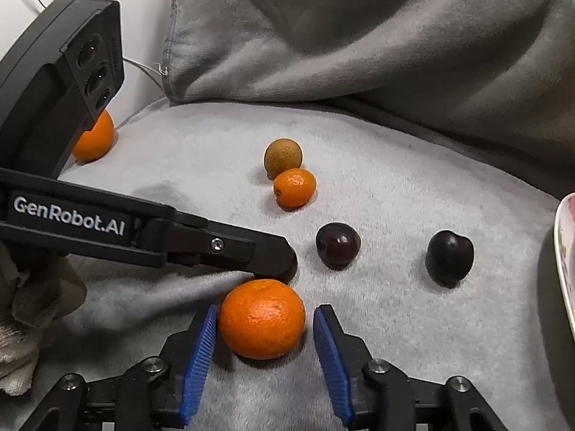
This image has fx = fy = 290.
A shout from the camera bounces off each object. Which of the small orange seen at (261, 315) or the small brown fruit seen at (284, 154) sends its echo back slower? the small brown fruit
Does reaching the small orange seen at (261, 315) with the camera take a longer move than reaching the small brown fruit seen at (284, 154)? no
